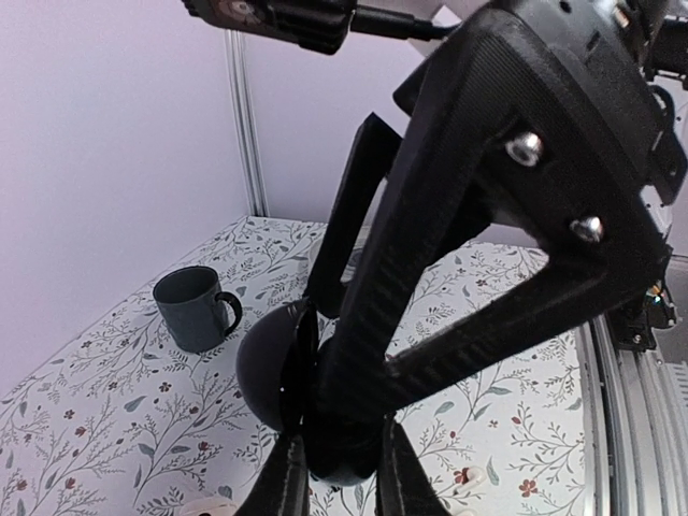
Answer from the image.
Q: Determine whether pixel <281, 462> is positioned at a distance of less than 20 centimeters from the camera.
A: yes
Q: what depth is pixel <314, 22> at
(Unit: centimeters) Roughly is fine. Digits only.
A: 9
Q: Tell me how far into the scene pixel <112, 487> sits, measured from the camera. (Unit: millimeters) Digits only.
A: 269
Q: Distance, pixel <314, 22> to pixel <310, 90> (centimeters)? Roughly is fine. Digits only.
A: 69
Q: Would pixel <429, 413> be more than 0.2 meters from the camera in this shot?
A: yes
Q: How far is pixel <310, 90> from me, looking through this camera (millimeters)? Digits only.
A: 712
